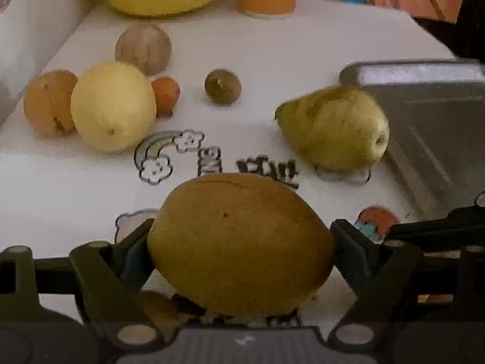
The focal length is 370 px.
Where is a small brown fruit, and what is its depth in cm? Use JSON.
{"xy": [223, 86], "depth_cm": 27.2}
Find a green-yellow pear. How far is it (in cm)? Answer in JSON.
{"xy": [336, 127], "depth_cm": 20.1}
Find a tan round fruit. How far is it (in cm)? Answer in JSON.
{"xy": [143, 50], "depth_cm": 29.7}
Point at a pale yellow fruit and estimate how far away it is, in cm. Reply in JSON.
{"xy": [113, 106], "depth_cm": 20.2}
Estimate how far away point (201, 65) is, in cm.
33.4
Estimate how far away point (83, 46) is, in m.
0.359
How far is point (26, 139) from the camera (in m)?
0.230
